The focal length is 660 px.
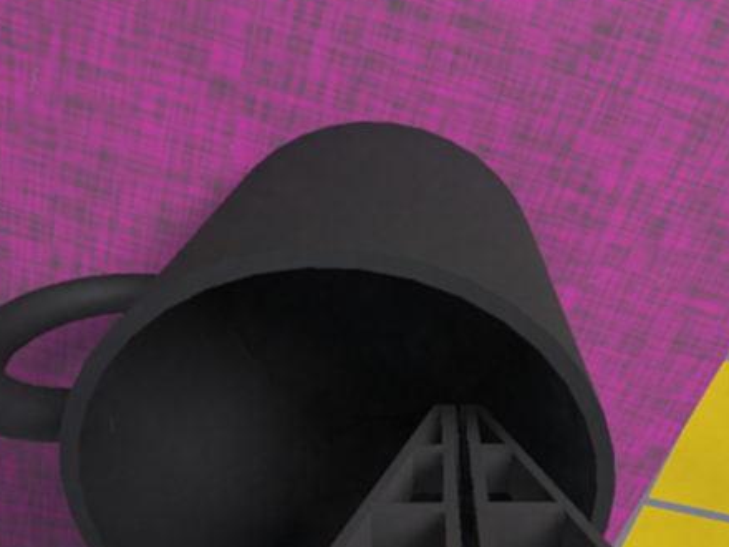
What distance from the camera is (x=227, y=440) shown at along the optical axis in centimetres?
16.5

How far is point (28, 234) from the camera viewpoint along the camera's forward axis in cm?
18.8

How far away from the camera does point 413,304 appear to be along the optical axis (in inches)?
7.18

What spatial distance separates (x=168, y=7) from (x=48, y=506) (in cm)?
16.7

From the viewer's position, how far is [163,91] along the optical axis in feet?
0.55

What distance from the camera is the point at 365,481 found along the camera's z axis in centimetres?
17.4

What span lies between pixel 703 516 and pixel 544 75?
0.16 metres

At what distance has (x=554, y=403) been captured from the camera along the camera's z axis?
0.14 m

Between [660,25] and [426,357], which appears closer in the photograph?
[660,25]

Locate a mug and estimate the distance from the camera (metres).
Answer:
(295, 375), 0.195 metres

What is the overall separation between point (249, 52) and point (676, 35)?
103 millimetres

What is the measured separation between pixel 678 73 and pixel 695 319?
0.07 metres

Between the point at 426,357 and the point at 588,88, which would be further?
the point at 426,357

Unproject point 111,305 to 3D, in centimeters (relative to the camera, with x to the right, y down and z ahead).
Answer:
(-6.0, 0.8, 16.4)

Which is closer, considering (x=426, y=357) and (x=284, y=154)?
(x=284, y=154)

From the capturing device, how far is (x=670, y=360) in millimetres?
187

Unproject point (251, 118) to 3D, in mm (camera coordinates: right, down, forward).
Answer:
(-28, -39, 169)

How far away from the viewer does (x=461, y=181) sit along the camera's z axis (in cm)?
13.5
